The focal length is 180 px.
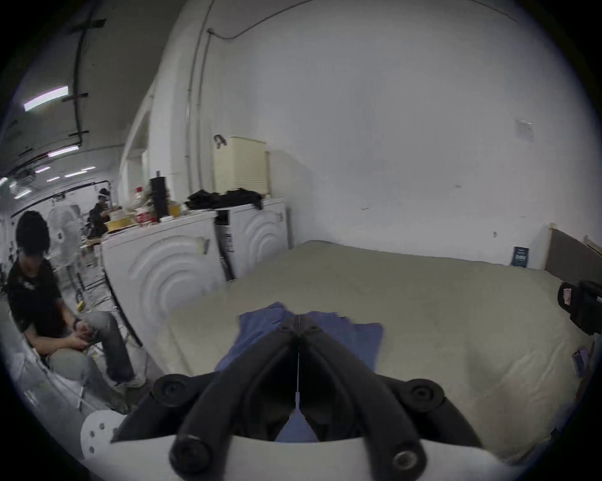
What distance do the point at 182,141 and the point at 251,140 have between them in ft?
2.48

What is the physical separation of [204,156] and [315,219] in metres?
1.29

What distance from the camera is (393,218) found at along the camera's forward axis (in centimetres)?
111.0

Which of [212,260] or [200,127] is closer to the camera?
[212,260]

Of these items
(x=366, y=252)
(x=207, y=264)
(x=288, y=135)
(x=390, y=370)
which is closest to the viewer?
(x=390, y=370)

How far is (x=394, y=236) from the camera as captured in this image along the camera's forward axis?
44.60 inches

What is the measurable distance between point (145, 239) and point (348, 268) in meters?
0.94

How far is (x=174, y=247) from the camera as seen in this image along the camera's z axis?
65.4 centimetres

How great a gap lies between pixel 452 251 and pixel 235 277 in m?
1.42

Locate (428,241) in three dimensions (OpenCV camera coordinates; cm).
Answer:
(85.5, 0.6, 101.5)

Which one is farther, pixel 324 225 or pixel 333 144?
pixel 324 225

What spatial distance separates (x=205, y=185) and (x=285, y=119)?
993 mm

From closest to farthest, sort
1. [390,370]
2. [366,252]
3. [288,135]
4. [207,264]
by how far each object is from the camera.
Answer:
[390,370], [207,264], [366,252], [288,135]

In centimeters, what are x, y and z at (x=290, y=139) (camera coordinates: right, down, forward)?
(-9.0, -83.4, 134.0)

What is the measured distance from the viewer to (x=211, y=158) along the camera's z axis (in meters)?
1.60

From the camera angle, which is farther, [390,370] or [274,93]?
[274,93]

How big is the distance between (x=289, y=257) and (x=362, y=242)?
0.55m

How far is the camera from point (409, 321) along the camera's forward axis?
0.48 m

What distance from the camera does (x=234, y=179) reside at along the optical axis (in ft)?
3.82

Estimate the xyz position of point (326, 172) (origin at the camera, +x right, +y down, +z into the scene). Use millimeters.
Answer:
(192, -509, 1270)

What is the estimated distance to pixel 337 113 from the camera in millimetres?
1093

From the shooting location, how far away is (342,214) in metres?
1.30

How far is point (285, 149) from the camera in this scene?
138.6 cm
